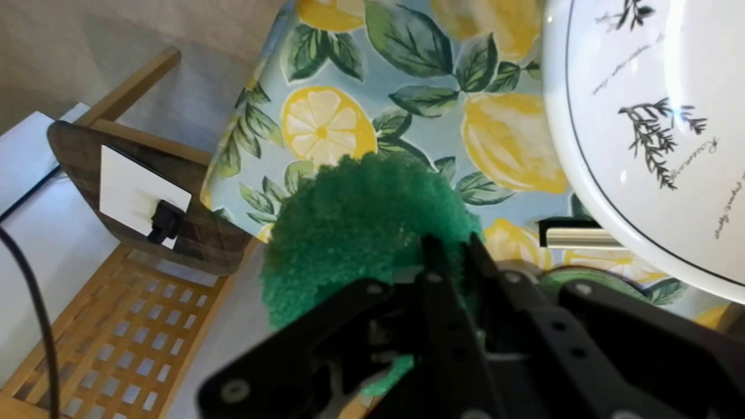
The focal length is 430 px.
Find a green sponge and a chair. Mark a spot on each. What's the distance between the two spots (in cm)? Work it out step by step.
Green sponge: pixel (349, 221), depth ≈ 15.2 cm
Chair: pixel (140, 303), depth ≈ 116.0 cm
Gap in the image plane ≈ 67.3 cm
Depth gap = 116.0 − 15.2 = 100.8 cm
Distance = √(gap in the image plane² + depth gap²) = √(67.3² + 100.8²) = 121.2 cm
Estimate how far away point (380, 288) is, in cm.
11.9
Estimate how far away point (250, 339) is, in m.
1.363
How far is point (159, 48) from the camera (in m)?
1.308
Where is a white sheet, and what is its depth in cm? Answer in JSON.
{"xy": [131, 192], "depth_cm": 100.4}
